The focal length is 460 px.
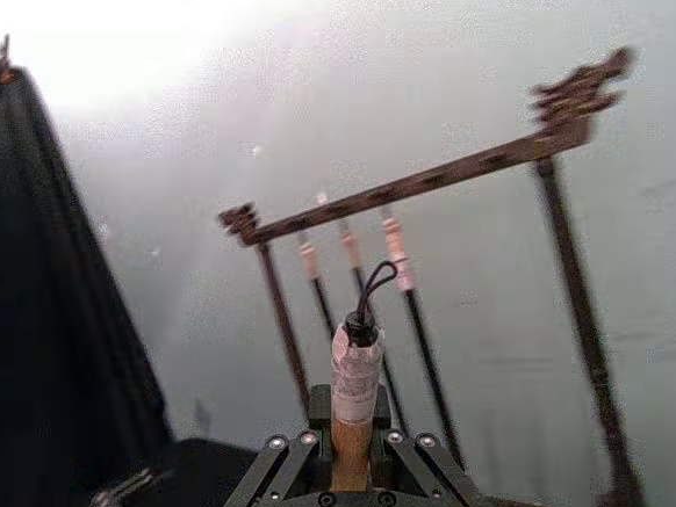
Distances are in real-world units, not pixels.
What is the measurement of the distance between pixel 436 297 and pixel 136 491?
36.5cm

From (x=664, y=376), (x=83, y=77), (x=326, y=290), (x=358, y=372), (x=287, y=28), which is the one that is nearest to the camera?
(x=358, y=372)

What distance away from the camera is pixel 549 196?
253 millimetres

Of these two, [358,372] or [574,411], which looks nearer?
[358,372]

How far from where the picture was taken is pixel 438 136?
409mm

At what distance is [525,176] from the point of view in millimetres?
369

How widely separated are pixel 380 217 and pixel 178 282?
0.455 metres

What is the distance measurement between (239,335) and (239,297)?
0.069 m

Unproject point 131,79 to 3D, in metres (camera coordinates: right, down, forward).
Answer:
(-0.324, -0.274, 0.706)

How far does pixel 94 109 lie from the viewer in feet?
2.656

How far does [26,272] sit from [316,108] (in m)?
0.745

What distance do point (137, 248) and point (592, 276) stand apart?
2.490 feet

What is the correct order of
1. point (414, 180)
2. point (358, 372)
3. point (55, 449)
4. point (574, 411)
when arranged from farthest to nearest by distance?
point (55, 449), point (574, 411), point (414, 180), point (358, 372)

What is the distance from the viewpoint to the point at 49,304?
0.905 meters

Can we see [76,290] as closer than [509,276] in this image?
No

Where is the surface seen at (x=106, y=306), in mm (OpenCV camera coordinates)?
(-484, 112, 940)

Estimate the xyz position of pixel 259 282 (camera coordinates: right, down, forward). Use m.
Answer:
(-0.110, 0.041, 0.637)

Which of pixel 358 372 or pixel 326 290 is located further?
pixel 326 290

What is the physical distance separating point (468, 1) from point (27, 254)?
3.032 ft

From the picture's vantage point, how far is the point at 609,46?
1.020 feet

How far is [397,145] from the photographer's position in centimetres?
43.7

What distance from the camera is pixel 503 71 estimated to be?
1.177 ft

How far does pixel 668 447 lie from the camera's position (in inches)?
13.96
